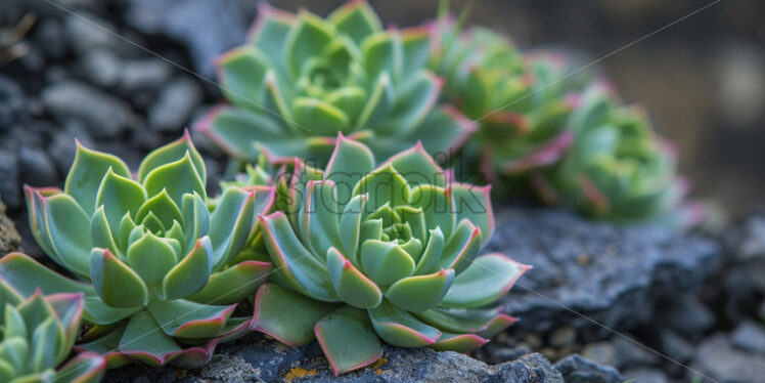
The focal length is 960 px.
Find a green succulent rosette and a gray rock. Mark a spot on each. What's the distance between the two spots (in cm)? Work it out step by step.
Green succulent rosette: pixel (380, 258), depth ≈ 31.7 cm
Gray rock: pixel (596, 267), depth ≈ 41.9 cm
Gap across the image ≈ 9.5 cm
Depth gap = 41.9 - 31.7 = 10.2 cm
Distance = sqrt(gap across the image^2 + depth gap^2) = sqrt(9.5^2 + 10.2^2) = 13.9 cm
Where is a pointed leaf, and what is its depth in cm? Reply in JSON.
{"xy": [296, 259], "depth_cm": 32.6}
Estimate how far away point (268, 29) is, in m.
0.43
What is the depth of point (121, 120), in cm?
45.1
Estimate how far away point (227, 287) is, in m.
0.32
